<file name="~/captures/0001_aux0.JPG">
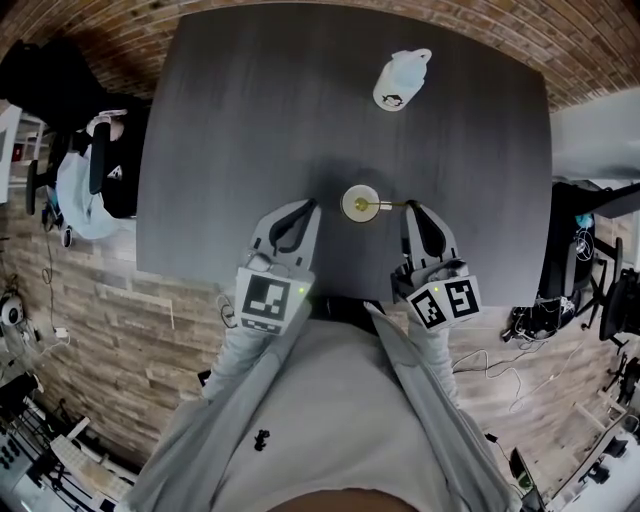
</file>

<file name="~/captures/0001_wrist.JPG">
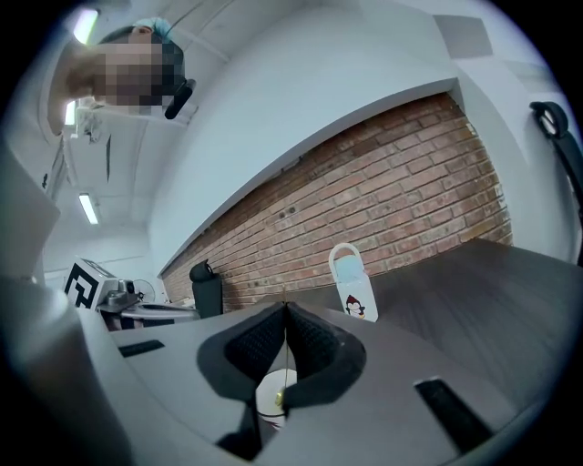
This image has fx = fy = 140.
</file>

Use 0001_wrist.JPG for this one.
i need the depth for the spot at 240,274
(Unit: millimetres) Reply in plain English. I'd estimate 1011mm.
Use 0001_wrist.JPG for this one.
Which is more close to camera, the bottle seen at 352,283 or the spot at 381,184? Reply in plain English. The bottle seen at 352,283 is nearer the lens.
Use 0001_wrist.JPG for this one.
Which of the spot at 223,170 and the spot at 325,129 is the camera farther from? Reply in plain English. The spot at 223,170 is more distant.
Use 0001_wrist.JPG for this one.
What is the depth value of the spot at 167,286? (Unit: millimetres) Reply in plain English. The camera is 2680mm from the spot at 167,286.
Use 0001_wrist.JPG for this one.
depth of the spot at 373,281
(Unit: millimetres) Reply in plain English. About 502mm.
